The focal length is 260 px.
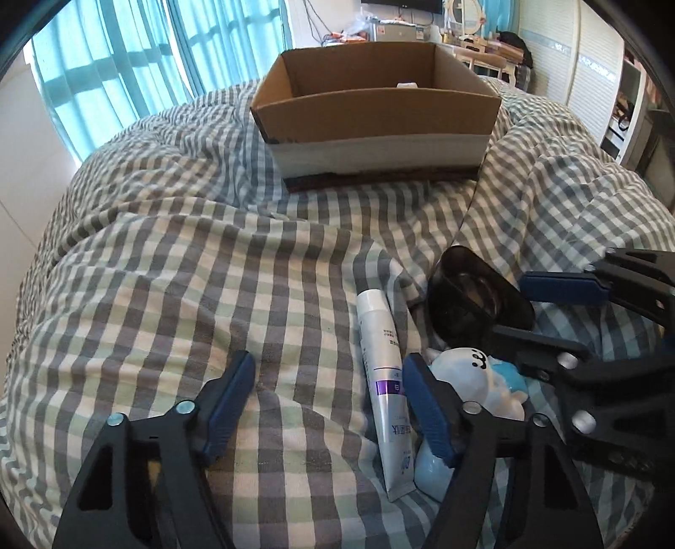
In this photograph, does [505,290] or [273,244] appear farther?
[273,244]

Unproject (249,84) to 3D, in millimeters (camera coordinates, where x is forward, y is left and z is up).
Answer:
(431, 176, 462)

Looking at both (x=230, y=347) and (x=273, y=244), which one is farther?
(x=273, y=244)

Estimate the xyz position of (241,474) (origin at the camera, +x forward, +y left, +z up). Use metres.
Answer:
(0.069, 0.030, -0.063)

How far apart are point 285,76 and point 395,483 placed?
15.90 inches

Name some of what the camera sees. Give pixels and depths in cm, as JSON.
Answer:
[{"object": "dark translucent cup", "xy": [473, 302], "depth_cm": 12.1}, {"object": "open cardboard box", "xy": [376, 114], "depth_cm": 17.1}, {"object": "checked bedcover", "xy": [190, 275], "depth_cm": 12.5}]

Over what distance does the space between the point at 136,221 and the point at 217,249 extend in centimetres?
6.3

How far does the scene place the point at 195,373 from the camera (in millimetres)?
91

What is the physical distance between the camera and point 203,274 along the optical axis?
0.13 metres

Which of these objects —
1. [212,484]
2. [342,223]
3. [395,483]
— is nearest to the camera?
[212,484]

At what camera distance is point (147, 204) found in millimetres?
161

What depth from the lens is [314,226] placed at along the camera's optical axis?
174 mm

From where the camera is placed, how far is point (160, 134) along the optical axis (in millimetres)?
350

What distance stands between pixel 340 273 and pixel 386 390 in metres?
0.09

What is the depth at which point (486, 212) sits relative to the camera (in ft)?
0.65

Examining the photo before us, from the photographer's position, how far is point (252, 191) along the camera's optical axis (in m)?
0.24

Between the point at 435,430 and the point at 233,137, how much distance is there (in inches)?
15.44

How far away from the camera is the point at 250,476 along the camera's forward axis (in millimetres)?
69
